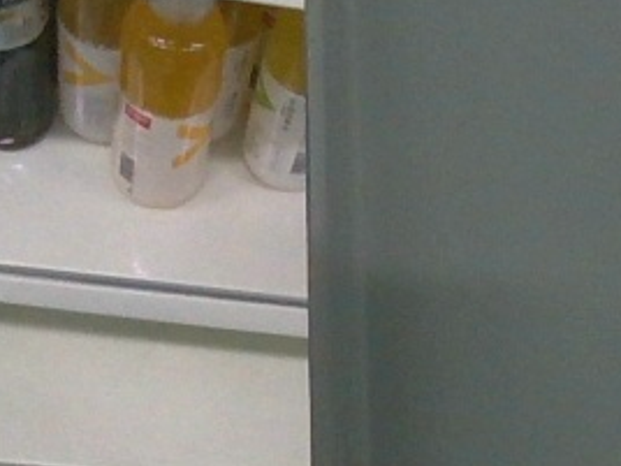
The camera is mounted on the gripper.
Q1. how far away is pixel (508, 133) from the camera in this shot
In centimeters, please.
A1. 13.6 cm.

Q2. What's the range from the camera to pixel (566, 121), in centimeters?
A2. 13.8 cm.

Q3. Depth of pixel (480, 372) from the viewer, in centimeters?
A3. 11.8 cm.

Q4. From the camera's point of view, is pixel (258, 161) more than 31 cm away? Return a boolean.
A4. True

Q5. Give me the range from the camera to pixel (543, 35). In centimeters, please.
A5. 14.5 cm.

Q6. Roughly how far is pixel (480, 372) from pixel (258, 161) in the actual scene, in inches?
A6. 21.6 in.

